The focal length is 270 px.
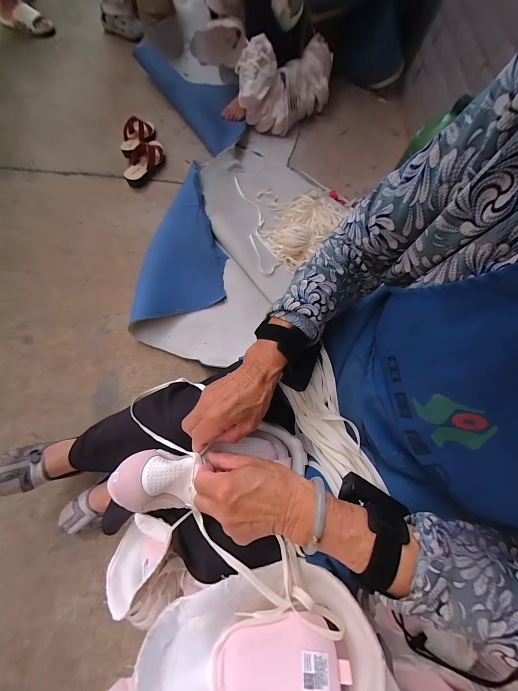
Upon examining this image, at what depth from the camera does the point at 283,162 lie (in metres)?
1.150

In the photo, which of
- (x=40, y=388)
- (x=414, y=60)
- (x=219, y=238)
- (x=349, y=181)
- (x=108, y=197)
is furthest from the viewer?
(x=414, y=60)

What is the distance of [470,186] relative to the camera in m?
0.206

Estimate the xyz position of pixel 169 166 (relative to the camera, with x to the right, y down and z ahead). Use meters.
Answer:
(-0.359, -0.712, 1.096)

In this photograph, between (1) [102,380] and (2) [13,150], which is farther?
(2) [13,150]

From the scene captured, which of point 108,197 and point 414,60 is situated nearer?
point 108,197

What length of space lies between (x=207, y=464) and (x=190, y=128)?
1560 millimetres

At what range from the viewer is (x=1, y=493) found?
50.4 centimetres

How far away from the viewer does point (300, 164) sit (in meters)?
1.167

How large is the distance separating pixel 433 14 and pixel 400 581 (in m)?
2.240

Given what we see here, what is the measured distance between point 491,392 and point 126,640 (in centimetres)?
80.2

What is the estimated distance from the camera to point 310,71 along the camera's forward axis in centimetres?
117.4

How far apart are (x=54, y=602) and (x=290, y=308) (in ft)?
2.589

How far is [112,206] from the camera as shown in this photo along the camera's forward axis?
1.005m

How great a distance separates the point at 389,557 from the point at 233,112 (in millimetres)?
1570

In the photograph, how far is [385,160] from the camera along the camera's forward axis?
1221 millimetres

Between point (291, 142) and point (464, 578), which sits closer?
point (464, 578)

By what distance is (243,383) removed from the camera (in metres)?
0.315

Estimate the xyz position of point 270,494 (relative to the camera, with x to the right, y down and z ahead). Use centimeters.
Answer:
(1.1, 14.3, 26.3)

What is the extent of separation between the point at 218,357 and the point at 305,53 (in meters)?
1.359

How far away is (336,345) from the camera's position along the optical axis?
0.393 meters

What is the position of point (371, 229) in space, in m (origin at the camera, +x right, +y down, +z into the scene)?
(0.123, -0.127, 0.301)

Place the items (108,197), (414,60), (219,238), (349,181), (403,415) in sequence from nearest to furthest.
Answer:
(403,415) < (219,238) < (108,197) < (349,181) < (414,60)
